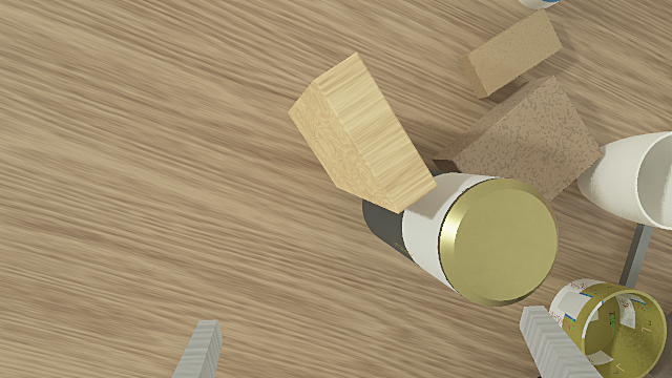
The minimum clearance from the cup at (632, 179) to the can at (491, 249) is 10.6 cm.
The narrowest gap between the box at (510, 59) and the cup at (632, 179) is 7.5 cm.
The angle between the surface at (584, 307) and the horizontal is 85°.
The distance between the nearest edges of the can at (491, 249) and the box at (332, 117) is 1.0 cm.
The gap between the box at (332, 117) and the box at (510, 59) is 10.0 cm.
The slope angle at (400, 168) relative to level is 0°.
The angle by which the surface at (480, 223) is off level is 0°.
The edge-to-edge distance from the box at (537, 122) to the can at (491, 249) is 1.3 cm.
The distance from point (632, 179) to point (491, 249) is 15.8 cm.
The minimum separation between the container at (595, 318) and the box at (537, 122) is 7.7 cm.
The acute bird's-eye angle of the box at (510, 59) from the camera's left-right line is 32°.
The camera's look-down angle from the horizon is 78°.
